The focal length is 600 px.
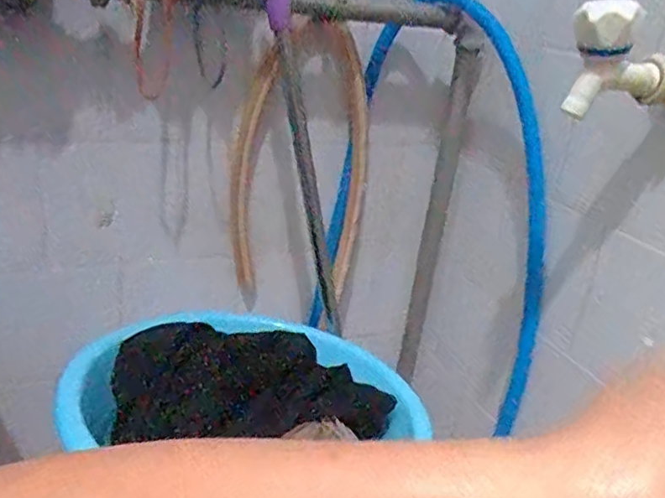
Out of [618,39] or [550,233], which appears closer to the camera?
[618,39]

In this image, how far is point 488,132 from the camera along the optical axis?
2.488ft

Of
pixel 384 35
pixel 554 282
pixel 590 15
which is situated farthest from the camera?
pixel 384 35

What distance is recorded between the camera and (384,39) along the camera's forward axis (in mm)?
713

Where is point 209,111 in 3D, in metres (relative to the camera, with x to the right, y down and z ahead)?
(-0.135, -0.151, 0.660)

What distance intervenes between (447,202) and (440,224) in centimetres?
3.4

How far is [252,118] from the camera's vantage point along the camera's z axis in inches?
28.03

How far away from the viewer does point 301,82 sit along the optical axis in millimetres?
688

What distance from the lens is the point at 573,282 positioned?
615 mm

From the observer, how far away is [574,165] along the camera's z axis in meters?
0.61

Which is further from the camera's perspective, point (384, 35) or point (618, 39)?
point (384, 35)

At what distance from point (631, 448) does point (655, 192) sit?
1.278 feet

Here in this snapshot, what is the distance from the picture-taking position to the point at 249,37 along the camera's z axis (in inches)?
27.03

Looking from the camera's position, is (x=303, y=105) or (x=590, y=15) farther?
(x=303, y=105)

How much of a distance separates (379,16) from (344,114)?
0.414 ft

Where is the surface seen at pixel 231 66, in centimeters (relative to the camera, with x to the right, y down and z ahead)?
(-11.5, -20.7, 68.1)

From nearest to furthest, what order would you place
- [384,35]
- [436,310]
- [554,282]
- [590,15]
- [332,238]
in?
[590,15], [554,282], [384,35], [332,238], [436,310]

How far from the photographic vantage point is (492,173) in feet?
2.56

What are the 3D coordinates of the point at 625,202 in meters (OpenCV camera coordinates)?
(0.274, -0.044, 0.561)

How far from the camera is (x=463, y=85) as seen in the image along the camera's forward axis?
0.74m

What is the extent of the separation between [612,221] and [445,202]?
0.27m

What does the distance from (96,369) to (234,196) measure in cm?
28.1

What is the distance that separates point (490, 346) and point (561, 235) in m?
0.27
